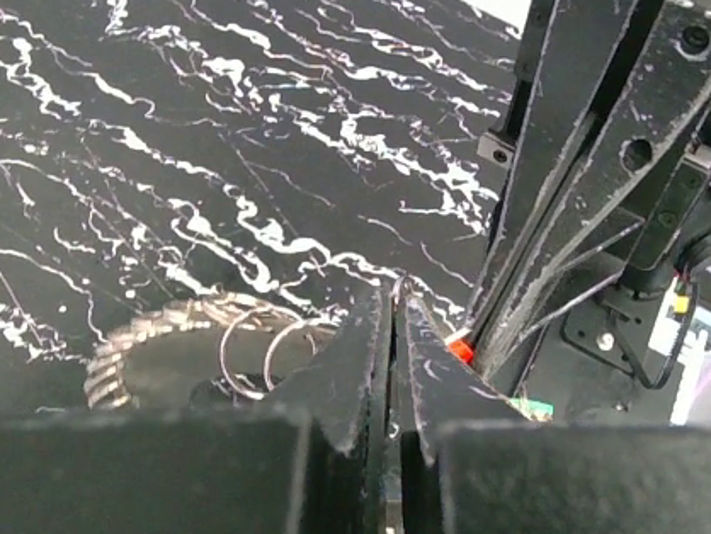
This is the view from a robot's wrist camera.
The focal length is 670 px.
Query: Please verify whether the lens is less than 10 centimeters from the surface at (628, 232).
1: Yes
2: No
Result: 2
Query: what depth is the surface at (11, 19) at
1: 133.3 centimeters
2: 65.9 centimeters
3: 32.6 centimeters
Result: 2
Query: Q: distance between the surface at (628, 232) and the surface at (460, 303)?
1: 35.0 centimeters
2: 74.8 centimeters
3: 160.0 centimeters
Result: 1
